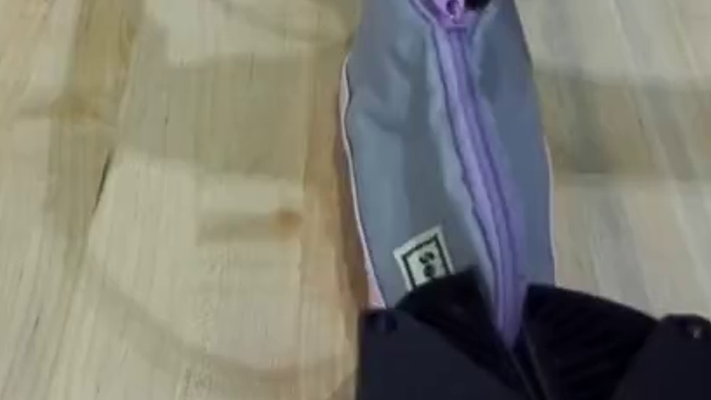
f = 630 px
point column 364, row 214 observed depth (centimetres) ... 22.9
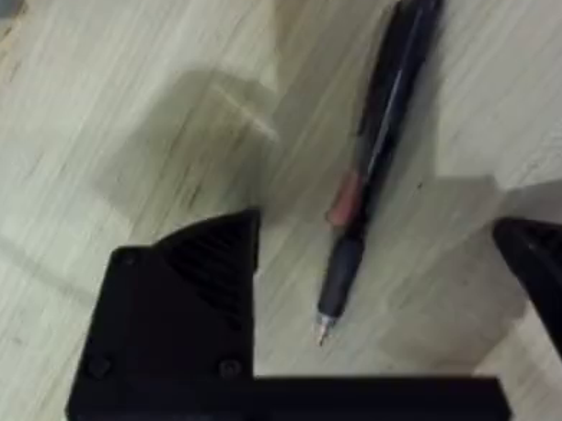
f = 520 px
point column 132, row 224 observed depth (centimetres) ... 20.5
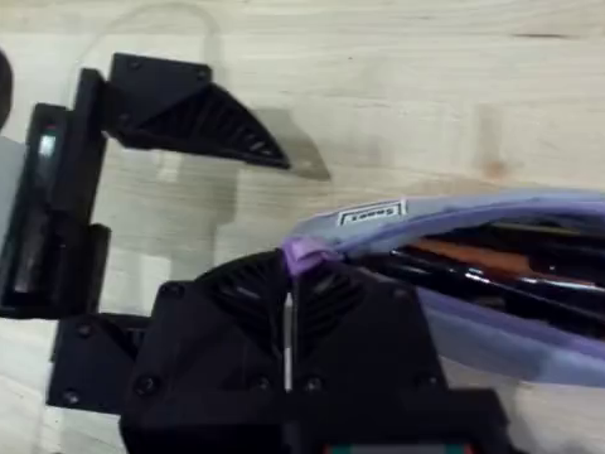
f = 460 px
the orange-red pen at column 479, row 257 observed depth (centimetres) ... 22.6
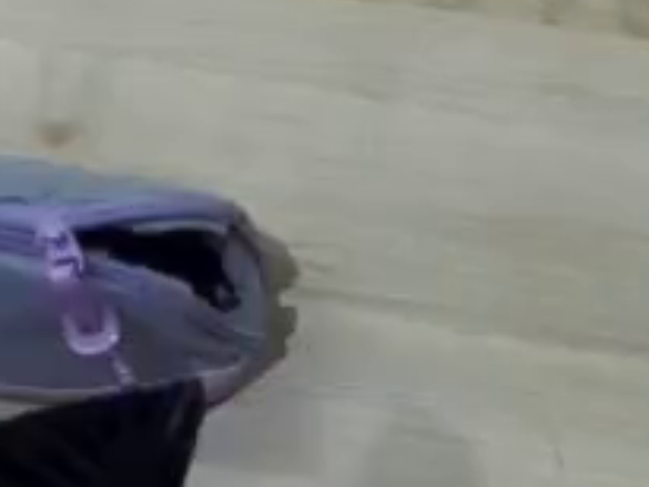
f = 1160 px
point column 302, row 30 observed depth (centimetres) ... 51.0
